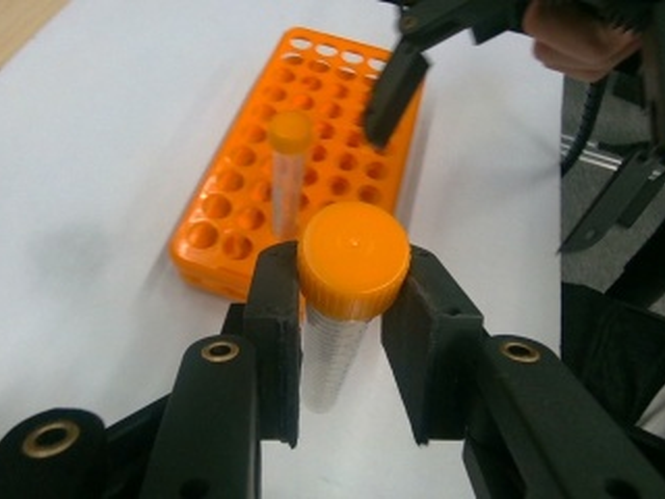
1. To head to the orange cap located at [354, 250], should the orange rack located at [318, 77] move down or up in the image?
down
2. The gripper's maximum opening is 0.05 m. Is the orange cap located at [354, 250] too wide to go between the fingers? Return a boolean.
false
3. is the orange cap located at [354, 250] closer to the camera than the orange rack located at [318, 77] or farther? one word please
closer
